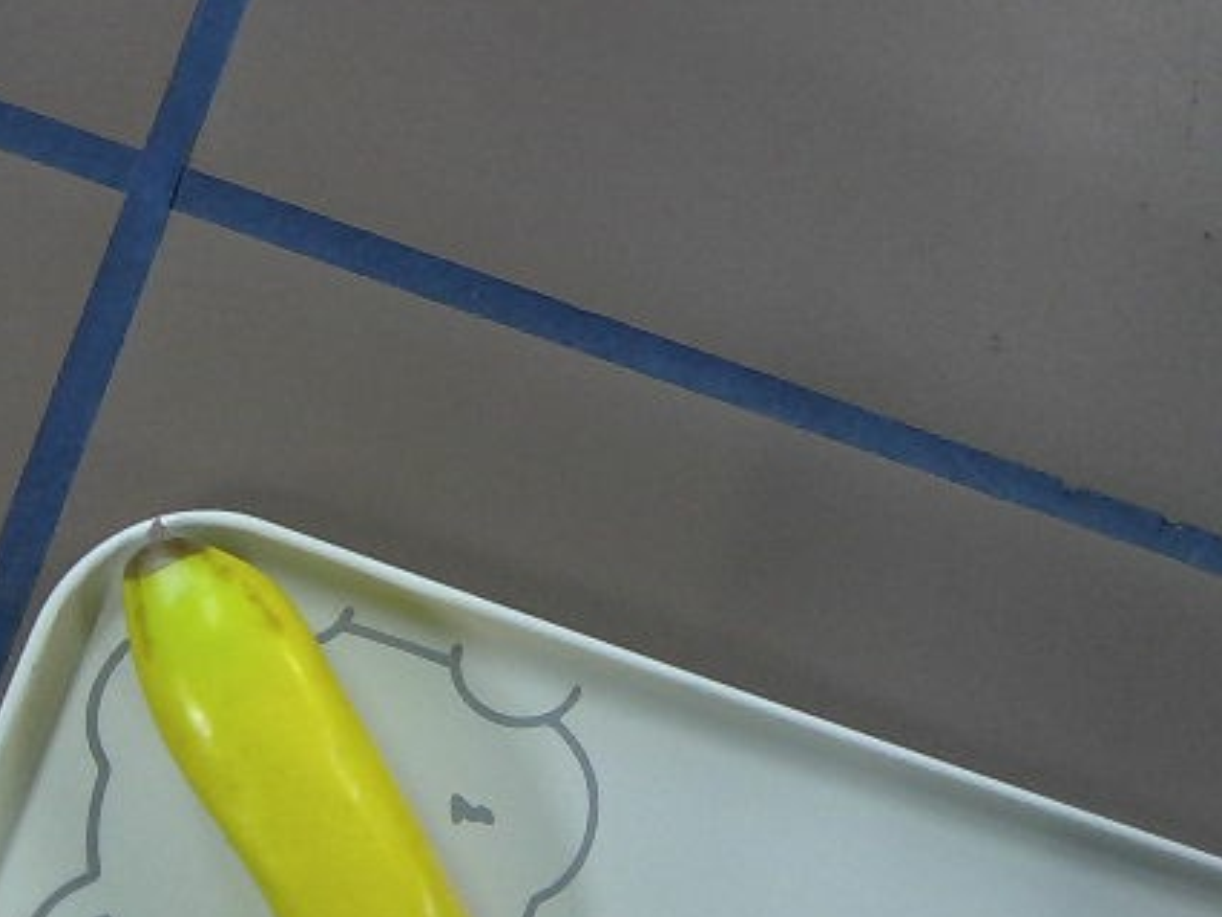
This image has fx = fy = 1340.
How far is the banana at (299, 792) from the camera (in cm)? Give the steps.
Physical size ≈ 3.2 cm
Edge pixels: (225, 831), (378, 751)
Size in pixels = √((378 - 225)² + (831 - 751)²) = 173 px
Distance = focal length · physical size / size in pixels = 1340 · 3.2 / 173 = 24.8 cm
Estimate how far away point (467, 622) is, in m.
0.296
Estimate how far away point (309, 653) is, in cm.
26.3
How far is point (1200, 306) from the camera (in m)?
0.357
